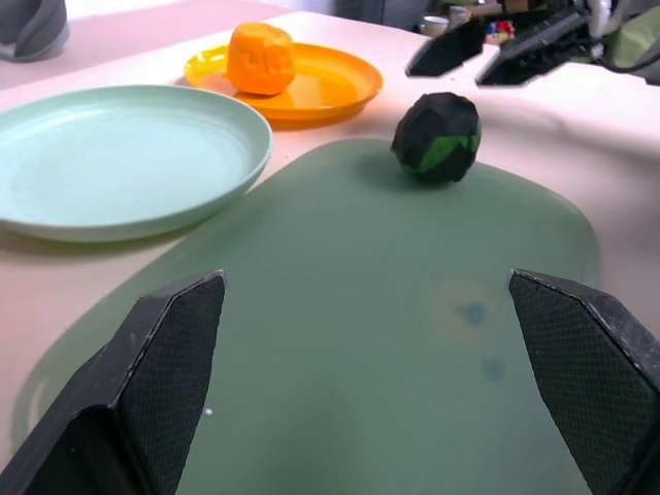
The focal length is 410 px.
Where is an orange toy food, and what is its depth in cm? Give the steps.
Position in the image: (260, 57)
Edge pixels: (260, 23), (260, 94)
Size in the image = 94 - 23 = 71 px
True size: about 6.1 cm
Depth = focal length * true size / size in the image = 410 * 6.1 / 71 = 35.2 cm
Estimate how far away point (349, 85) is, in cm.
43.2
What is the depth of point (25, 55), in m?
0.43
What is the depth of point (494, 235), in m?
0.25
